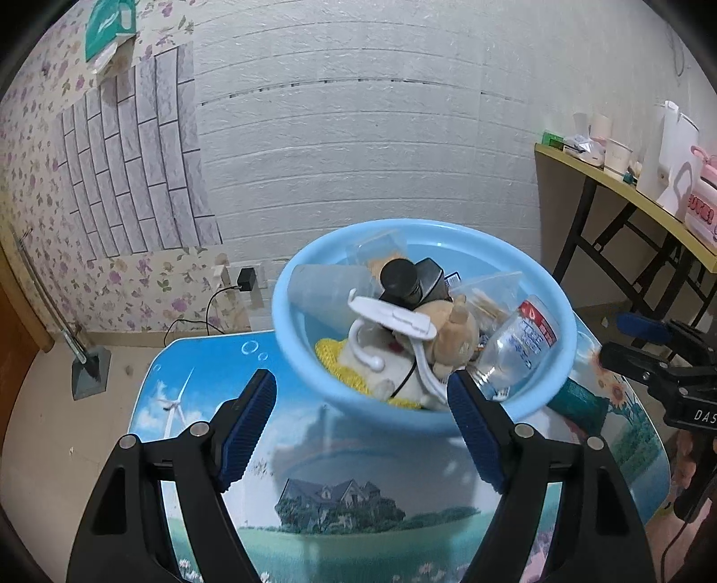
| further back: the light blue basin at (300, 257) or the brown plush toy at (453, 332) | The light blue basin |
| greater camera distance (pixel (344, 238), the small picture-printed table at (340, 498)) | Pixel (344, 238) |
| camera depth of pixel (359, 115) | 52.6 cm |
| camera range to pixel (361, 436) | 20.9 cm |
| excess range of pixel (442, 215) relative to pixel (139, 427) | 51.4 cm |
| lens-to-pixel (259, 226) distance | 68.8 cm |
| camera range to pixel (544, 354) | 16.1 cm |
